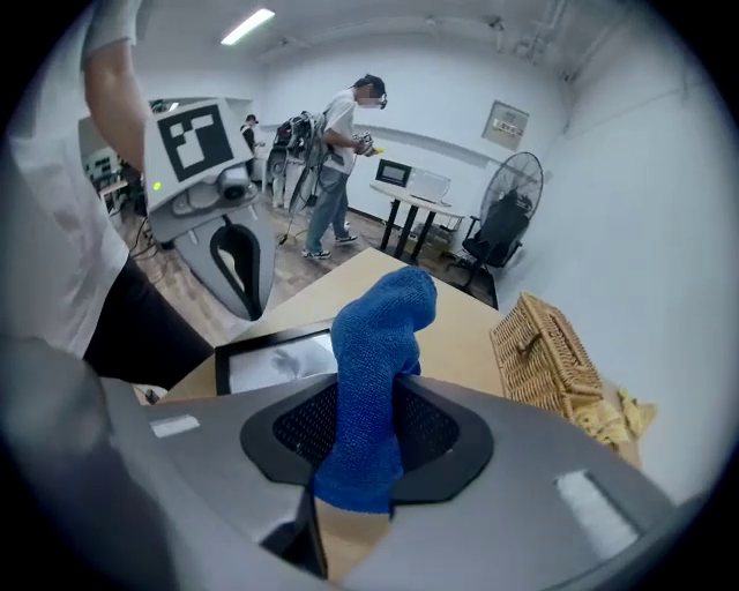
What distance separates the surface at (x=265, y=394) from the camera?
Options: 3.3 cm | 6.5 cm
6.5 cm
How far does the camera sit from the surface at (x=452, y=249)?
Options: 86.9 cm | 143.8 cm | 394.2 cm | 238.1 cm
238.1 cm
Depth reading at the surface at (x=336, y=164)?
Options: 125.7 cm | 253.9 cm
125.7 cm
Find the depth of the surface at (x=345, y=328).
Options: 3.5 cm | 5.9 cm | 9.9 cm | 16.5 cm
9.9 cm
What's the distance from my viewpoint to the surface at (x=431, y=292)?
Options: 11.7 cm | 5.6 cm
11.7 cm
